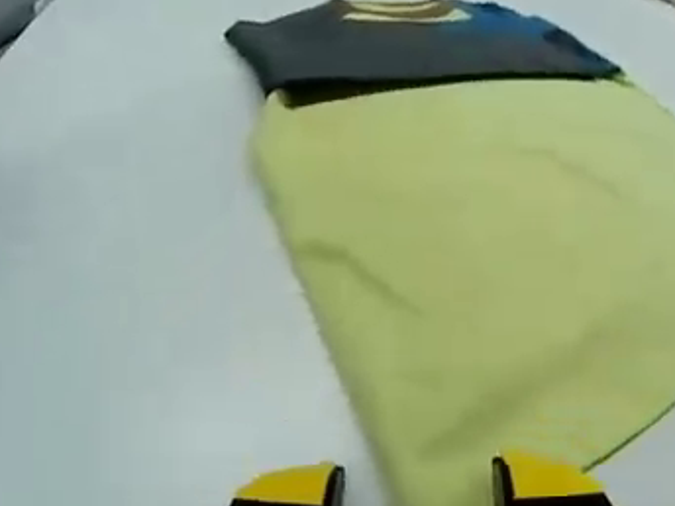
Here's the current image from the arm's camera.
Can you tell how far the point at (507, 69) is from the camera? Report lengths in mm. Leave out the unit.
287
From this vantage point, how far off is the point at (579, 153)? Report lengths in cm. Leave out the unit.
23
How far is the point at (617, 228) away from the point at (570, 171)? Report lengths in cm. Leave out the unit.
5
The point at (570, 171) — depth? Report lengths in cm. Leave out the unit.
22
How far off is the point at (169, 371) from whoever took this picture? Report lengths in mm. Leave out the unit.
145
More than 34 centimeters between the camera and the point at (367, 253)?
no
